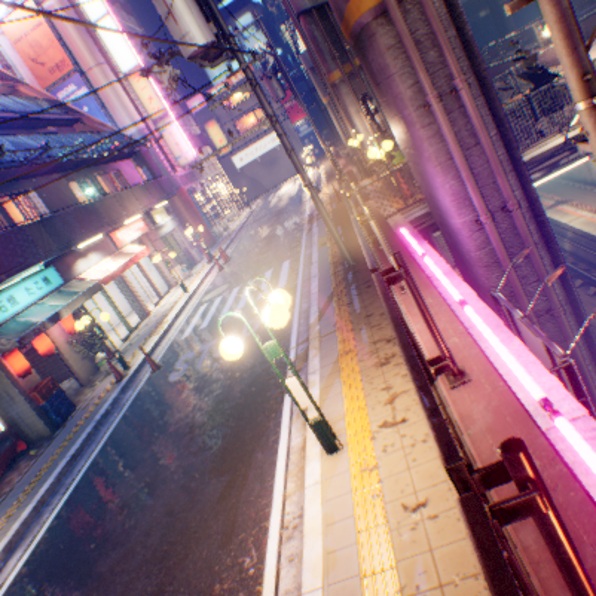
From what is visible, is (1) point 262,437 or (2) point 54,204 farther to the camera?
(2) point 54,204

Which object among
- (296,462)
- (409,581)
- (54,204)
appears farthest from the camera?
(54,204)

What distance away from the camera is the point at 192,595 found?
5.38 m

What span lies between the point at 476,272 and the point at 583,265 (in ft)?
44.7

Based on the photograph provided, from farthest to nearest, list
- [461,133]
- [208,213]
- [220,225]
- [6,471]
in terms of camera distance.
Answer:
[220,225] > [208,213] > [6,471] > [461,133]

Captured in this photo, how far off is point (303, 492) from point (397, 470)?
1366mm

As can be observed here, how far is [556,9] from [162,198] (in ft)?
79.1

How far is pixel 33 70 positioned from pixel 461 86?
97.5ft

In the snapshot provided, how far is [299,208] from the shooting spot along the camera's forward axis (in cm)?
2891

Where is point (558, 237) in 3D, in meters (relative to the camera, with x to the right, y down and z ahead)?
(12.57, -2.98, 23.74)

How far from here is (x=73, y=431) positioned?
481 inches

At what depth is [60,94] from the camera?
29128mm

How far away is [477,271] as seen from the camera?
10498 mm

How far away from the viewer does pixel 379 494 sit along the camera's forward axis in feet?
16.4

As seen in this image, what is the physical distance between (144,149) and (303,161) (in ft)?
102

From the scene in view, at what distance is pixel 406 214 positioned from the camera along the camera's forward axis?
13.8 m

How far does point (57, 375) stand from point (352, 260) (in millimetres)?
12973

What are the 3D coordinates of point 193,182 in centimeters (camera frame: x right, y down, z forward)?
(-804, -886, 3583)

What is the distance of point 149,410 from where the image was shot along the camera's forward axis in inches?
447

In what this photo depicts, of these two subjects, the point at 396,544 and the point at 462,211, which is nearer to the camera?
the point at 396,544

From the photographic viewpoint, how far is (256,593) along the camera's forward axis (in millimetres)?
4953

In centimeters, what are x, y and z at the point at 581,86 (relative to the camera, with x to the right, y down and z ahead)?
(235, -176, 405)

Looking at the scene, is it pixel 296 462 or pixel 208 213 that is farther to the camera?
pixel 208 213
